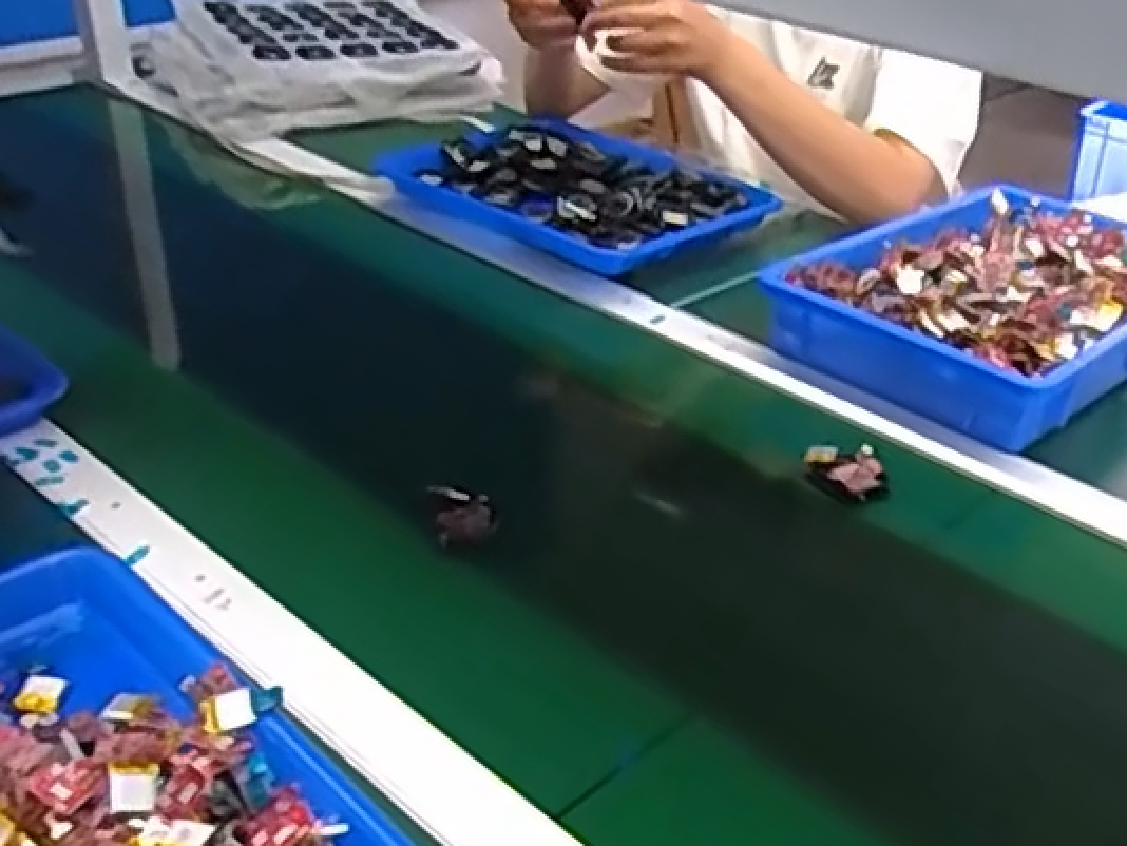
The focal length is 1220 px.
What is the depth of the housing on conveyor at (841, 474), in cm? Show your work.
Edges: (806, 474), (888, 474)
True size ~ 5.4 cm
Apparent size = 888 - 806 = 82 px
Distance from the camera = focal length * true size / apparent size = 1220 * 5.4 / 82 = 80.3 cm
